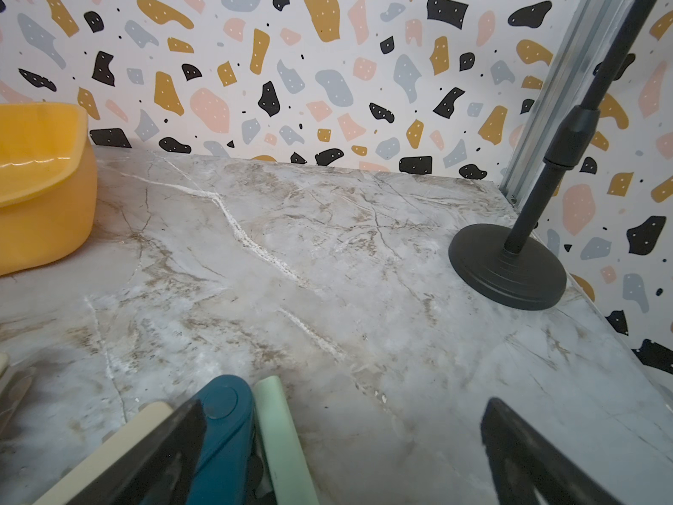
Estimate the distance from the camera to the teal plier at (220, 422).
It's 14.0 centimetres away.
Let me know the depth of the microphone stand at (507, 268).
Somewhere near 27.5 centimetres.
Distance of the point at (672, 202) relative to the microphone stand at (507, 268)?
roughly 17.3 centimetres
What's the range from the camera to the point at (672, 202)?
Depth: 27.0 centimetres.
